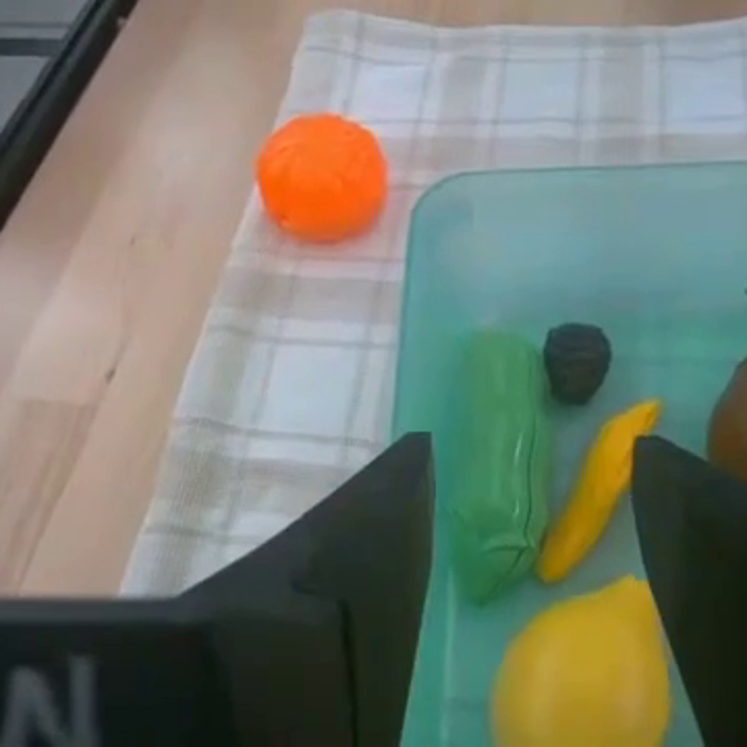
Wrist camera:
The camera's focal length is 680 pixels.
Say whether the arm needs to shift left or right to align with the small dark berry located at (577, 351).
Right.
displacement to the green vegetable located at (499, 509), fingertip origin, gripper axes
Left: 1 millimetre; down: 50 millimetres; forward: 71 millimetres.
How far forward along the approach axis does the small dark berry located at (577, 351) sit relative to the gripper's fingertips?
114 millimetres.
